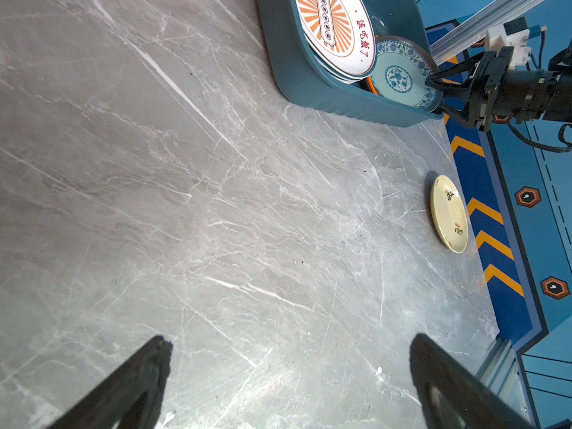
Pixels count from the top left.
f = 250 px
[INFO] viewer distance to the surface at (13, 314): 14.7 centimetres
[INFO] nearer to lens (the surface at (347, 73) / the surface at (206, 364)): the surface at (206, 364)
[INFO] the cream plate @ (448, 213)/the surface at (125, 52) farther from lens: the cream plate @ (448, 213)
